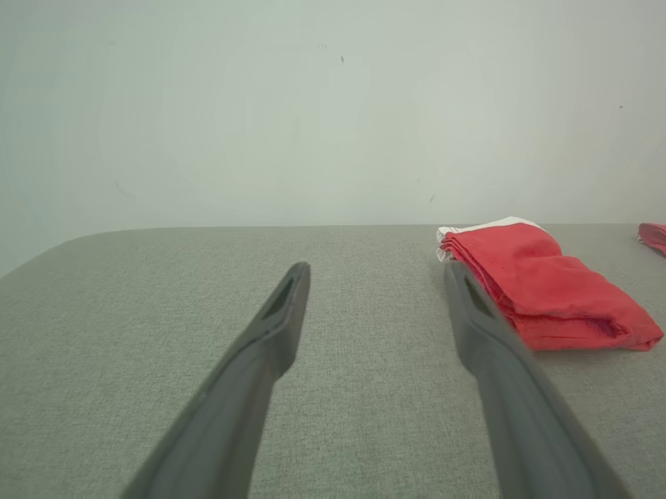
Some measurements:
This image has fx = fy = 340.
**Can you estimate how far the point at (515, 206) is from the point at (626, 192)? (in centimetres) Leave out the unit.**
27.9

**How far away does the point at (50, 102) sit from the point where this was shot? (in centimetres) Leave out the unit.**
61.2

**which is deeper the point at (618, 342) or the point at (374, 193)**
point at (374, 193)

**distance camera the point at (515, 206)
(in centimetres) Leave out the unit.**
70.5

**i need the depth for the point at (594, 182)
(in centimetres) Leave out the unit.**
68.7

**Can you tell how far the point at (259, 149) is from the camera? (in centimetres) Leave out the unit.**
65.0

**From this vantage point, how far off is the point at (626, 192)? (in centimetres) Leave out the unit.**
69.6

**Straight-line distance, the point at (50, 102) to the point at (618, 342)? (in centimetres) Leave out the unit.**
86.4

